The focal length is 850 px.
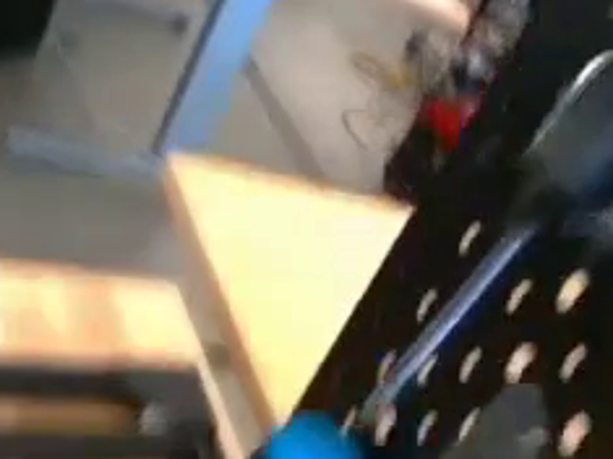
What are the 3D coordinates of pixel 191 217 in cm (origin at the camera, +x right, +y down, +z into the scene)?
(-10.2, -1.0, 84.6)

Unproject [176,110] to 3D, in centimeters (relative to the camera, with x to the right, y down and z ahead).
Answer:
(-30.2, -28.9, 223.7)

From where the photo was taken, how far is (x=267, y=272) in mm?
814

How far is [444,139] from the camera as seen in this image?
2.884 metres

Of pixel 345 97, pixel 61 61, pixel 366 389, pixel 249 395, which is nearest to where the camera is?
pixel 366 389

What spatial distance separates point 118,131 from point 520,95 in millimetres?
2316

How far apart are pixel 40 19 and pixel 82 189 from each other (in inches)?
25.99

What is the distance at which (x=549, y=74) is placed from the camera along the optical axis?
231 mm

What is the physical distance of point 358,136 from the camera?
3.232m

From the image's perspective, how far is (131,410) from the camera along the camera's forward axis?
0.579 metres

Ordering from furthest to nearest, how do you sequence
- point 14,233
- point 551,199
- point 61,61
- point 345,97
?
point 345,97
point 61,61
point 14,233
point 551,199

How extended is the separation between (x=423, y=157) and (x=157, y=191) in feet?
3.262

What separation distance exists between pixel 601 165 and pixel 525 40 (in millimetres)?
78

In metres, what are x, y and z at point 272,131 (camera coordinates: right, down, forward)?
(-0.092, -0.319, 2.911)

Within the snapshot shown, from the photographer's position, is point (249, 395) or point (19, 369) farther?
point (249, 395)

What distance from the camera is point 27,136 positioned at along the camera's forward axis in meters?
2.249

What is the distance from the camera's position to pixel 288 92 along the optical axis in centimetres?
326.4

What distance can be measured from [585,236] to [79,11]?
3001mm

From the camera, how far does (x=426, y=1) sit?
1.941 meters

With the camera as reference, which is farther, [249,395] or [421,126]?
[421,126]

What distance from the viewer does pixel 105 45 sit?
289.9 cm

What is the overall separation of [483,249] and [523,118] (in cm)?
3.9
